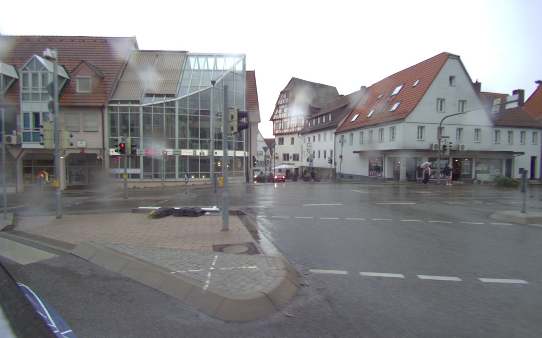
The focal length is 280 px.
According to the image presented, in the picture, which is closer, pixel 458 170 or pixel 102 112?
pixel 102 112

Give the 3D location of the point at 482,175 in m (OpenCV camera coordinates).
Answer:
(21.26, 0.69, 27.76)

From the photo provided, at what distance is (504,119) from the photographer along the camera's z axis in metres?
29.2

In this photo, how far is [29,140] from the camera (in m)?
20.6

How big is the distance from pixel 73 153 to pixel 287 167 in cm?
4115

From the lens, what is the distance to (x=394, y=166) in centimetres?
2782

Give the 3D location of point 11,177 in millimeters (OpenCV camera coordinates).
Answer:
(-21350, 780, 23511)

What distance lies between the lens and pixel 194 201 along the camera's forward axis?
12.5 m

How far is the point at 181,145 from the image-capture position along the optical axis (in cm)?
2237

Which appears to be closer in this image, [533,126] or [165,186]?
[165,186]

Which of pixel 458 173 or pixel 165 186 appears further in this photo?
pixel 458 173

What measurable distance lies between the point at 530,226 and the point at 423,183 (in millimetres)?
19516

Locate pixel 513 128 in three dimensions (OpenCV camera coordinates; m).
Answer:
(25.23, -3.92, 28.85)

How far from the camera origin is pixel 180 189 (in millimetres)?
22269

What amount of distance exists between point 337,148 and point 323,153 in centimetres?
449

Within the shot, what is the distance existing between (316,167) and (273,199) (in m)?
32.1

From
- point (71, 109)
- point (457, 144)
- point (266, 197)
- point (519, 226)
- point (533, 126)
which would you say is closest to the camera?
point (519, 226)

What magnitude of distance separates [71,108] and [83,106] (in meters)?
0.79

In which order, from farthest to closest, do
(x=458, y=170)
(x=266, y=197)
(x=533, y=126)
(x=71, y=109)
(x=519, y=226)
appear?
(x=458, y=170) > (x=533, y=126) > (x=71, y=109) > (x=266, y=197) > (x=519, y=226)

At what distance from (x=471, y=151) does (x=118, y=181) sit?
32.1 metres

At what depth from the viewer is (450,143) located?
23.6m

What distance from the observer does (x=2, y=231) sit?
7.26 m

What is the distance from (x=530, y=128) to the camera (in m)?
29.4
